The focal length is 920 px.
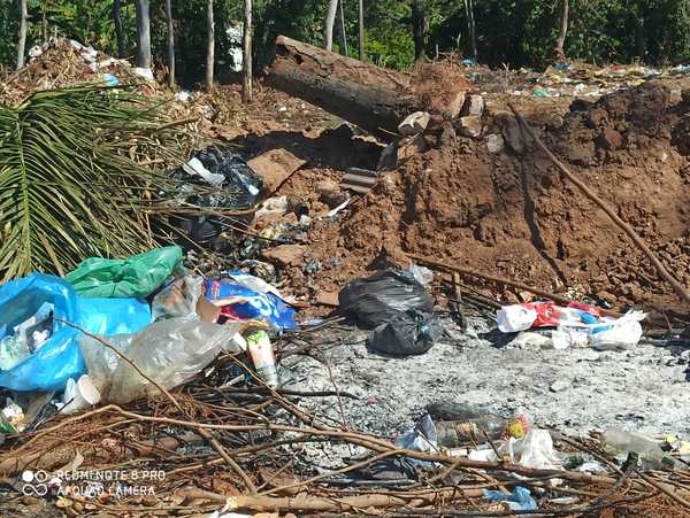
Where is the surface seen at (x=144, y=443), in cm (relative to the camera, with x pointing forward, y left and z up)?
(430, 93, -86)

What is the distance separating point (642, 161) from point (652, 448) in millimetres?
3023

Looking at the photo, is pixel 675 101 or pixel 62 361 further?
pixel 675 101

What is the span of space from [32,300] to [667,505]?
325cm

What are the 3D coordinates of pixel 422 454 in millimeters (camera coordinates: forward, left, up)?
(3764, -316, -796)

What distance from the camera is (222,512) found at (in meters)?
3.63

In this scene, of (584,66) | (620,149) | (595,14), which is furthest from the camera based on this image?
(595,14)

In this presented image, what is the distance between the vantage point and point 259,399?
476 centimetres

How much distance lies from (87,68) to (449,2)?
9839mm

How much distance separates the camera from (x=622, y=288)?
20.5 feet

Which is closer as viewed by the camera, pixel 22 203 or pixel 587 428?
pixel 587 428

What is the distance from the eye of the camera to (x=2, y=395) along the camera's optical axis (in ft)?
15.6

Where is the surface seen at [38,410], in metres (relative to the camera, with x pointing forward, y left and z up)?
(4.62, 1.53, -0.76)

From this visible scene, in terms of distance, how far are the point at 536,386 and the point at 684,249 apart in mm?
1970

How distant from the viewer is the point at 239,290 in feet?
19.2

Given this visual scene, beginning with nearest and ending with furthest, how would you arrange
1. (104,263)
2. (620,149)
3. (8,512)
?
(8,512) → (104,263) → (620,149)

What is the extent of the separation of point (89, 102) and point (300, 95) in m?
2.25

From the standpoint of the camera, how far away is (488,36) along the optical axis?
53.1ft

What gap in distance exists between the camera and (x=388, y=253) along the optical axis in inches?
264

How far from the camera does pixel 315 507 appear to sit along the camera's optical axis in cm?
373

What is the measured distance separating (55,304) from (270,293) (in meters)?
1.71

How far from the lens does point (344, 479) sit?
404cm

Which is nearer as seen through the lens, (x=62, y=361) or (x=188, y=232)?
(x=62, y=361)
